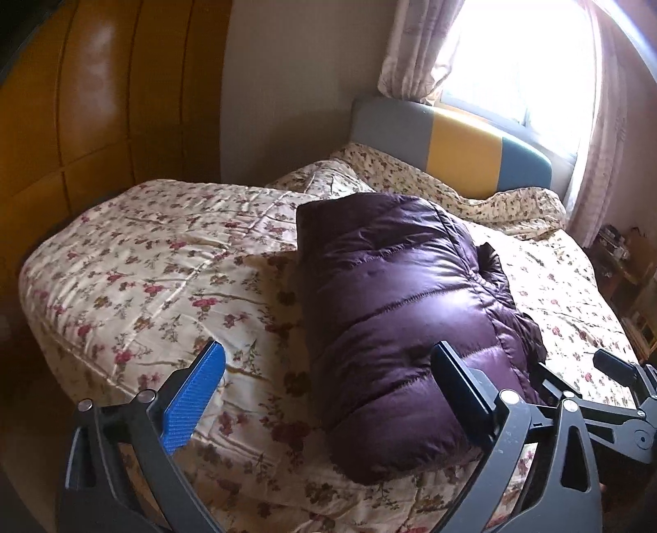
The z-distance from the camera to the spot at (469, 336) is 15 centimetres.
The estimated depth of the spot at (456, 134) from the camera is 92 centimetres.
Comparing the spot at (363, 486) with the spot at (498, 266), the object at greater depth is the spot at (498, 266).
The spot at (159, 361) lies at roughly 20 centimetres from the camera.
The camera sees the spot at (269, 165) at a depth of 151 centimetres.
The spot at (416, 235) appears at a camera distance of 25 centimetres.
